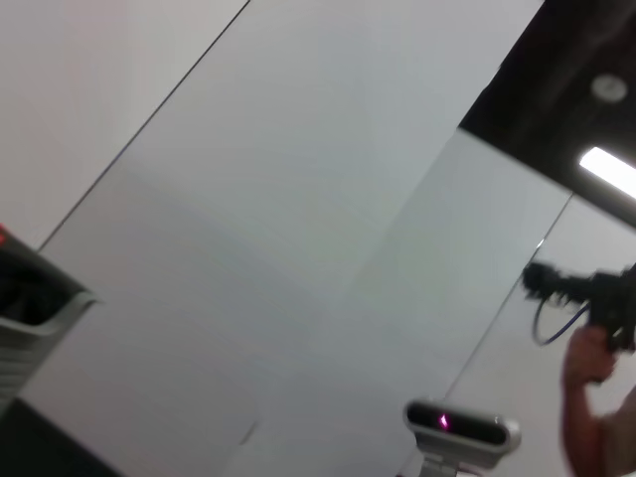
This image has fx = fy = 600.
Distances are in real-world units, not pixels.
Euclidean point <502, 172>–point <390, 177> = 749 mm
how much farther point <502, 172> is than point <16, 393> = 1182 mm
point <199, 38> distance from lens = 926 mm
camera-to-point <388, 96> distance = 988 mm
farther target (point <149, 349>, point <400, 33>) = point <400, 33>
